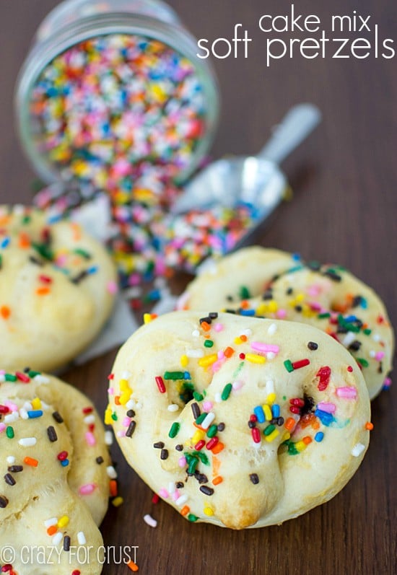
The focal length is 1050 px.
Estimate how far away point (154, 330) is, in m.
0.333
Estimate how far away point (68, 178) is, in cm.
44.3
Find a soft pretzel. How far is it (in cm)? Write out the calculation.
Pixel: (237, 415)
Edges: (110, 389), (367, 444)
Size in the image = sqrt((367 - 110)**2 + (444 - 389)**2) = 263 px
True size ~ 8.0 cm
Depth = focal length * true size / size in the image = 1050 * 8.0 / 263 = 31.9 cm
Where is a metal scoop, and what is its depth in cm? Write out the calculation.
Pixel: (251, 170)
Edges: (176, 213), (320, 117)
Size in the image = sqrt((320 - 176)**2 + (213 - 117)**2) = 173 px
True size ~ 7.3 cm
Depth = focal length * true size / size in the image = 1050 * 7.3 / 173 = 44.3 cm
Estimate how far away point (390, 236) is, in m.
0.422
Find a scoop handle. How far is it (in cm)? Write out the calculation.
Pixel: (291, 132)
Edges: (265, 159), (315, 106)
Size in the image = sqrt((315 - 265)**2 + (159 - 106)**2) = 73 px
True size ~ 3.1 cm
Depth = focal length * true size / size in the image = 1050 * 3.1 / 73 = 44.6 cm
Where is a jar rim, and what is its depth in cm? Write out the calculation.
Pixel: (105, 29)
Edges: (16, 89), (208, 61)
Size in the image = sqrt((208 - 16)**2 + (89 - 61)**2) = 194 px
True size ~ 7.5 cm
Depth = focal length * true size / size in the image = 1050 * 7.5 / 194 = 40.6 cm
